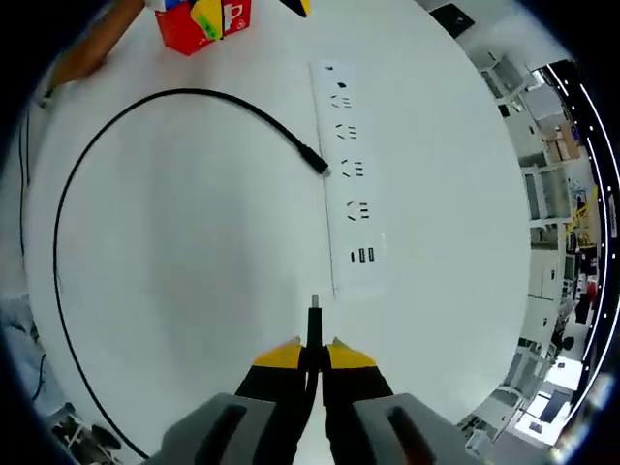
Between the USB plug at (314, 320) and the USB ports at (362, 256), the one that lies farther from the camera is the USB ports.
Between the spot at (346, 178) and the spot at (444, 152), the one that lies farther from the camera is the spot at (444, 152).
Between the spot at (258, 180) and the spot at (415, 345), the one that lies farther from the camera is the spot at (415, 345).
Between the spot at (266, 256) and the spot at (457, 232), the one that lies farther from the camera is the spot at (457, 232).
